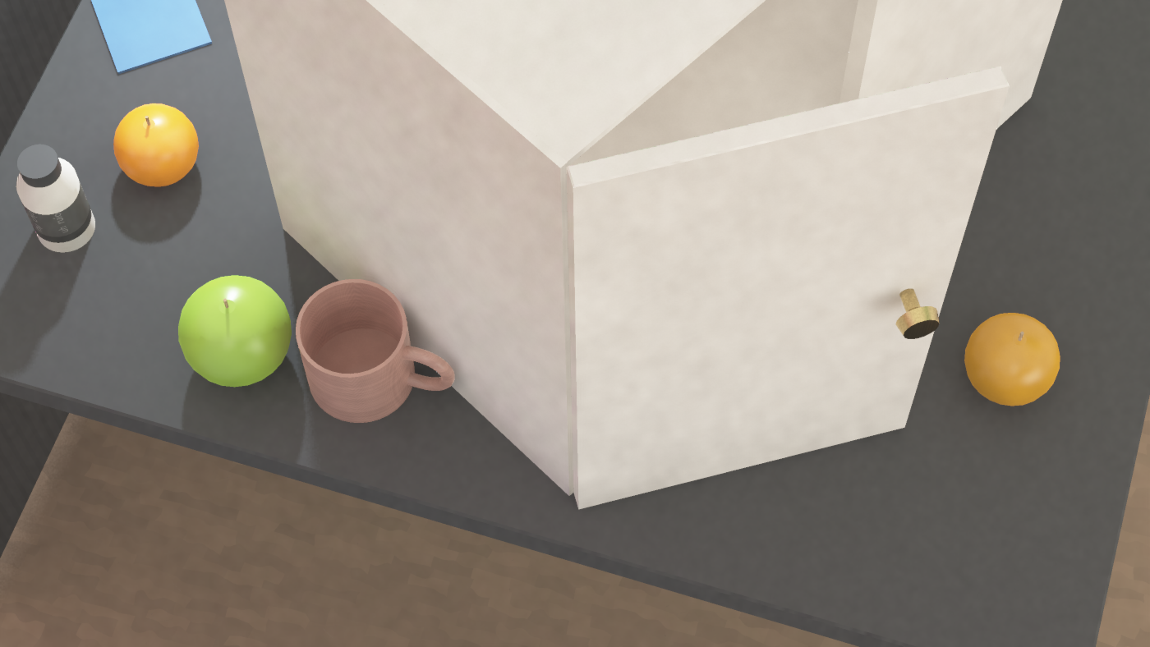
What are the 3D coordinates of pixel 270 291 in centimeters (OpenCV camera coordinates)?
(-22.4, -2.3, 156.2)

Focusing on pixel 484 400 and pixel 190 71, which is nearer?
pixel 484 400

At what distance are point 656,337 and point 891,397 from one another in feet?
0.843

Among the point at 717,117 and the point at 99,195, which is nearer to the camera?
the point at 717,117

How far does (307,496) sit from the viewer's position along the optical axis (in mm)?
2220

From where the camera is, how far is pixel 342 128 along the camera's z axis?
1383mm

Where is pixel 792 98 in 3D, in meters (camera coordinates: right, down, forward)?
(0.147, -0.153, 1.436)

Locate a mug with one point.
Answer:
[360, 343]

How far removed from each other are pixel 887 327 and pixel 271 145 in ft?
1.518

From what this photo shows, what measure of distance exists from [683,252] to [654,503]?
1.147 ft

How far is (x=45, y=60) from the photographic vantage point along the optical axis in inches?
77.61

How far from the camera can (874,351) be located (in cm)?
143.5

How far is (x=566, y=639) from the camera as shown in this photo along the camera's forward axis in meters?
2.145

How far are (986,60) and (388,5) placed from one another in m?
0.534

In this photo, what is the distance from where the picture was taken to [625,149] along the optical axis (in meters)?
1.418

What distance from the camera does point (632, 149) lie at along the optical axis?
1418 mm

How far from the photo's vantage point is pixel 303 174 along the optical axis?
1.518 meters

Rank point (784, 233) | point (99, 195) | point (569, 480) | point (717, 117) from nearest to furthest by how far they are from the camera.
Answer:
point (784, 233) < point (717, 117) < point (569, 480) < point (99, 195)
